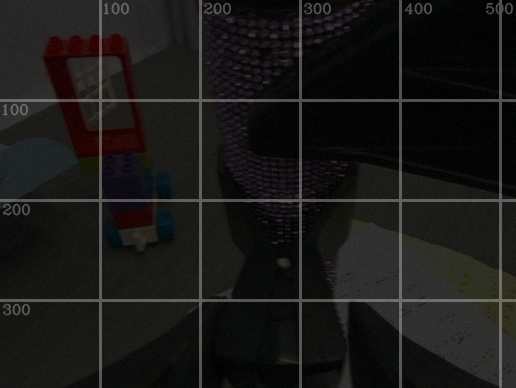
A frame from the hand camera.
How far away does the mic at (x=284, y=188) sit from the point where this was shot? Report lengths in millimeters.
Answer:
132
